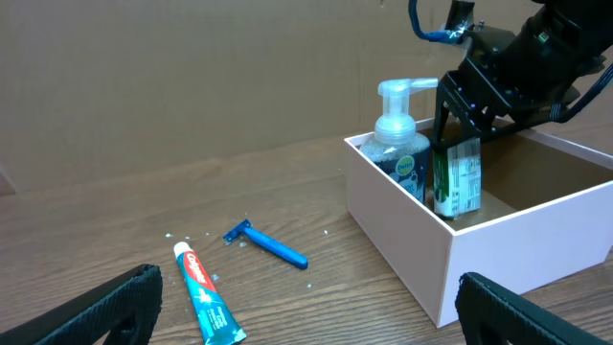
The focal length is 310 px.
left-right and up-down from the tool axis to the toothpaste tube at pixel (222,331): 7 cm to the left and 17 cm down
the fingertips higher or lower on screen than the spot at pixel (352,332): higher
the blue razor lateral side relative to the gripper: left
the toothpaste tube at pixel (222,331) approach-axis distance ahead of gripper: 11 cm
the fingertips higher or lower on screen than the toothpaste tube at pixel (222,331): higher
